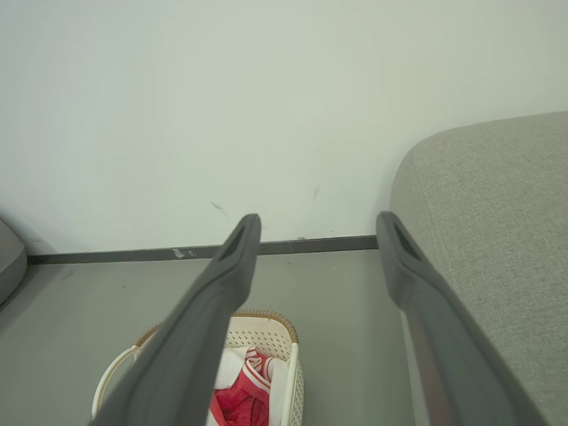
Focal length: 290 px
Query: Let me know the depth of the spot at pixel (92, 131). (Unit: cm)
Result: That's 65.9 centimetres.
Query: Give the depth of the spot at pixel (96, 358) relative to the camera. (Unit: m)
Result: I'd say 0.681 metres.
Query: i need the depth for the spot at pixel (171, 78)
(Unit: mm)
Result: Close to 541 millimetres.
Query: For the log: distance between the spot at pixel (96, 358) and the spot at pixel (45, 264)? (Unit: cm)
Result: It's about 58.1 centimetres.
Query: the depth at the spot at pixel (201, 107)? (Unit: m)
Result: 0.565 metres from the camera.
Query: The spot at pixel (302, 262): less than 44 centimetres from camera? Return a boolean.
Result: false
